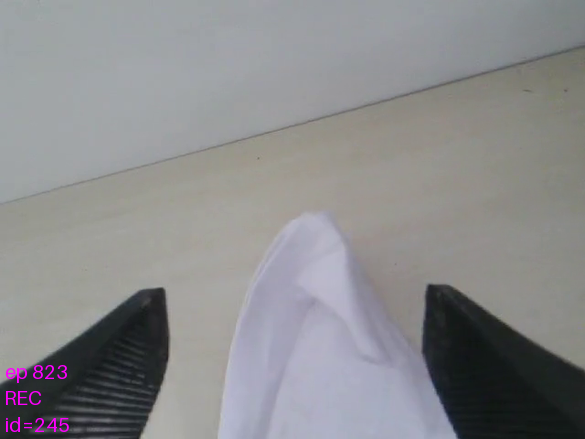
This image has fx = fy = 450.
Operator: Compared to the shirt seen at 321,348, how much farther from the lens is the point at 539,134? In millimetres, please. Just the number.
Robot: 41
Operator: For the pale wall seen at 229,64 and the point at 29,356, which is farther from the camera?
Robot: pale wall seen at 229,64
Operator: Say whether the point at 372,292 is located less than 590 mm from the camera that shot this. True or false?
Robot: true
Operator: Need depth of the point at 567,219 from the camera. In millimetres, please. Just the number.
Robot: 246
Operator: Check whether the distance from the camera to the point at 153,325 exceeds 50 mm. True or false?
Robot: true
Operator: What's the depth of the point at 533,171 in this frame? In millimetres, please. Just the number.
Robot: 265
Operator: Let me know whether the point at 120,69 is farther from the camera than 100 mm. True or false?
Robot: true
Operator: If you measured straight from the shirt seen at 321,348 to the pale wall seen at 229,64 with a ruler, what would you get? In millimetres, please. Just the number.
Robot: 199
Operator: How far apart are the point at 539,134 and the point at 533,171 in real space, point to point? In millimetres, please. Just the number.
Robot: 28
